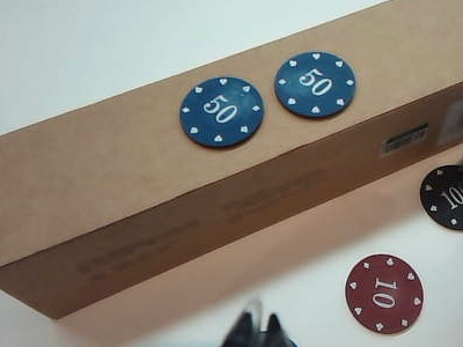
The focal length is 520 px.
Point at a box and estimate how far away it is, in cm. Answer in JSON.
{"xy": [277, 137], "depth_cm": 23.7}
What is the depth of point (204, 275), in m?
0.270
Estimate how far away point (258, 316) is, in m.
0.255
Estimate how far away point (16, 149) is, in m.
0.234
